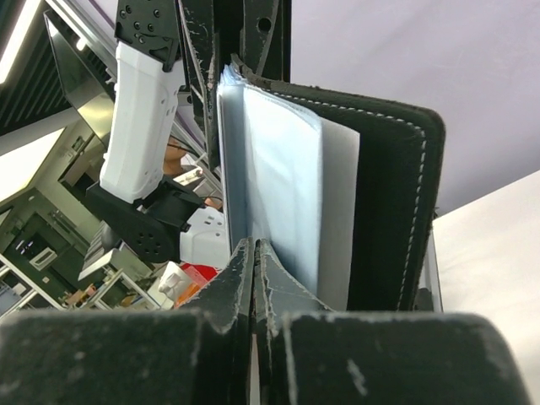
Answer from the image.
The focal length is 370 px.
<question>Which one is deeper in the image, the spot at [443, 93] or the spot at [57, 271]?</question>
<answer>spot at [57, 271]</answer>
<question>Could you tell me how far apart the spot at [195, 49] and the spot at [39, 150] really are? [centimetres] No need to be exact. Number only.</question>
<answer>487</answer>
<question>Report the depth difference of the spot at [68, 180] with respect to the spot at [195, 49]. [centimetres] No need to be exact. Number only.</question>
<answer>459</answer>
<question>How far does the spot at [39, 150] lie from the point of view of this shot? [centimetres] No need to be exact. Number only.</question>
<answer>422</answer>
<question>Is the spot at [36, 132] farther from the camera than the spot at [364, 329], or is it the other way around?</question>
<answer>spot at [36, 132]</answer>
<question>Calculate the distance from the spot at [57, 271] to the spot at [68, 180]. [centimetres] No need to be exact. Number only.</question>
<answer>121</answer>
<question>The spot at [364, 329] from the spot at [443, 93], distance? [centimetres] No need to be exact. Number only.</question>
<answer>64</answer>
